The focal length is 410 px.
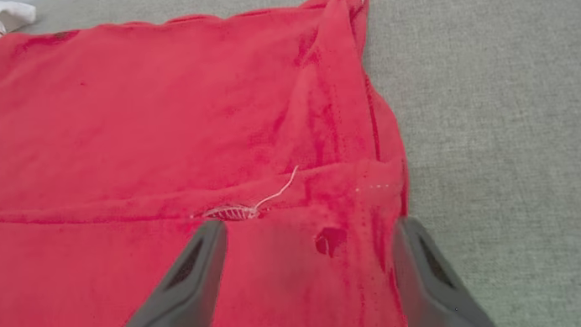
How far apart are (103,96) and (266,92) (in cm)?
9.7

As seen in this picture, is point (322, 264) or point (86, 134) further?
point (86, 134)

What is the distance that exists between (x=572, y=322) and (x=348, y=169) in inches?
3.76

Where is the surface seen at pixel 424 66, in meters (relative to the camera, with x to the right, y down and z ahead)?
(0.068, -0.049, 0.209)

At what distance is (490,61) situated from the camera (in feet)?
0.667

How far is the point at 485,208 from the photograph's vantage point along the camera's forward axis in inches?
6.49

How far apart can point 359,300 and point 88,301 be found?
113 mm

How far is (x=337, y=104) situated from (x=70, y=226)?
0.136m

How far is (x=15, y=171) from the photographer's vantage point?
8.65 inches

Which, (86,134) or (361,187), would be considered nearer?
(361,187)

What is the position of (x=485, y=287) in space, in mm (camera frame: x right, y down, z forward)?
(72, 46, 150)

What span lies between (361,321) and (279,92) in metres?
0.115

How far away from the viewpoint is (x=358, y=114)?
0.608 ft

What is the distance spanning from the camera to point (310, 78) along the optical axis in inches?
7.88

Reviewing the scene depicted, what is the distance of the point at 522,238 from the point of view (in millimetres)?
156

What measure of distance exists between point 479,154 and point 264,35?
12.8 centimetres

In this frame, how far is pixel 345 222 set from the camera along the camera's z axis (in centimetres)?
16.2

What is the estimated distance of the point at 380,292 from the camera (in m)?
0.145

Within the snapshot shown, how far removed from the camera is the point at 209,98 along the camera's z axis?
0.709 ft

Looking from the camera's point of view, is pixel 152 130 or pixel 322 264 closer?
pixel 322 264

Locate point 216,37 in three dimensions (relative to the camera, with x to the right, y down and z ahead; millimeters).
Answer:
(-43, -72, 239)
